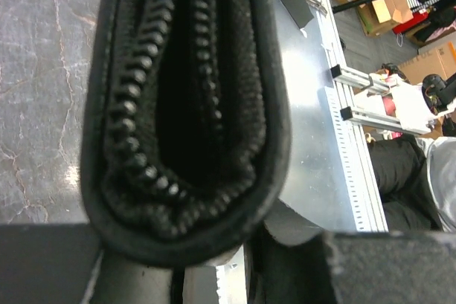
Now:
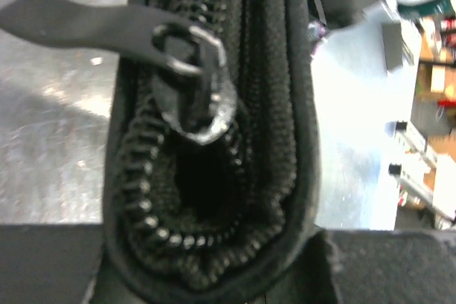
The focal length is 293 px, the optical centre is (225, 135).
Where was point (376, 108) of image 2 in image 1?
[302, 66]
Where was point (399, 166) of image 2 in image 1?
[349, 109]
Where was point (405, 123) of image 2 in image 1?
[337, 67]
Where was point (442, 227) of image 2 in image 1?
[426, 144]
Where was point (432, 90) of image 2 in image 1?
[381, 22]
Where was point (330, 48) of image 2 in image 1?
hidden
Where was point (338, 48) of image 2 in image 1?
hidden
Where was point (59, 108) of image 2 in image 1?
out of view
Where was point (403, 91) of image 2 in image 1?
[326, 39]
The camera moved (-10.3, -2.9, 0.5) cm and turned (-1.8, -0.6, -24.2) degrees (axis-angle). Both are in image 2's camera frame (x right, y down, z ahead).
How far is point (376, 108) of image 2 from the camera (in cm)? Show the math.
Same point in image 1: (302, 66)
Lens distortion: small
With the camera's turn undone = (302, 66) rotated by (1.8, 0.6, 24.2) degrees = (329, 95)
Parallax in x = 329 − 376 = -47 px
Pixels from centre = 329 − 225 = 104 px
Depth = (focal length × move right − pixels from centre × move ahead) / parallax = (293 × (-10.3) − 104 × 0.5) / (-47) = (-3017.9 − 52) / (-47) = -3069.9 / (-47) = 65.3 cm
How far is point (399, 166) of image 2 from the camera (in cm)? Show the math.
Same point in image 1: (349, 109)
Lens distortion: small
With the camera's turn undone = (349, 109) rotated by (1.8, 0.6, 24.2) degrees = (354, 154)
Parallax in x = 354 − 399 = -45 px
Pixels from centre = 354 − 225 = 129 px
Depth = (focal length × move right − pixels from centre × move ahead) / parallax = (293 × (-10.3) − 129 × 0.5) / (-45) = (-3017.9 − 64.5) / (-45) = -3082.4 / (-45) = 68.5 cm
